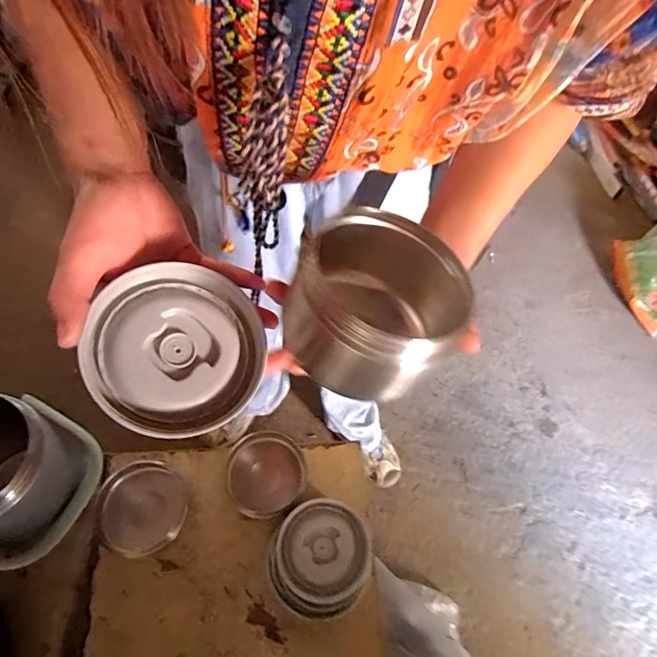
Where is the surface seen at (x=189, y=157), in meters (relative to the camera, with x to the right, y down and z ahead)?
(-0.177, -0.218, 0.556)

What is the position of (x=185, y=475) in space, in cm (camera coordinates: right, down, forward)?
(-19.1, 19.7, 58.4)

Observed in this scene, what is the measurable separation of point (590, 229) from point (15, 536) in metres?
1.998

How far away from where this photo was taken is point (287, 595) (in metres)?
0.504

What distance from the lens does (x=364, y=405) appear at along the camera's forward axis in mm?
1068

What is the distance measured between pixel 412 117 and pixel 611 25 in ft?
0.391

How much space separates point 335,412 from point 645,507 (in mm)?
892

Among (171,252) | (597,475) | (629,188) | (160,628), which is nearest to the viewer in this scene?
(171,252)

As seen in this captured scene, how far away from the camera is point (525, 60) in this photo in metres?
0.231

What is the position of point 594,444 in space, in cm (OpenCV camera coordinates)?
(75.7, 33.2, 124.7)

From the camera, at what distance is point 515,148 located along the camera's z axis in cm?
35.2

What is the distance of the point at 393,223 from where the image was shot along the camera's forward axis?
277 mm

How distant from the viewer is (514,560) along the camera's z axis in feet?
3.523

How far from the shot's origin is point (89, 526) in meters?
0.552

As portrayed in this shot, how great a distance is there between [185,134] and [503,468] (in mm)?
1115

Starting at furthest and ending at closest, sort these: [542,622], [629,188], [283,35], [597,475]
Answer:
[629,188]
[597,475]
[542,622]
[283,35]

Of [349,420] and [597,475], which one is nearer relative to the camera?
[349,420]

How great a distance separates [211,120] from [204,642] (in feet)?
1.798

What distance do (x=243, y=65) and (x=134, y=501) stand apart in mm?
528

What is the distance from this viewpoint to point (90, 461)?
507mm

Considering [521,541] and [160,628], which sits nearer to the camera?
[160,628]

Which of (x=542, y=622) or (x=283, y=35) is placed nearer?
(x=283, y=35)

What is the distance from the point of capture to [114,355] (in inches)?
10.49
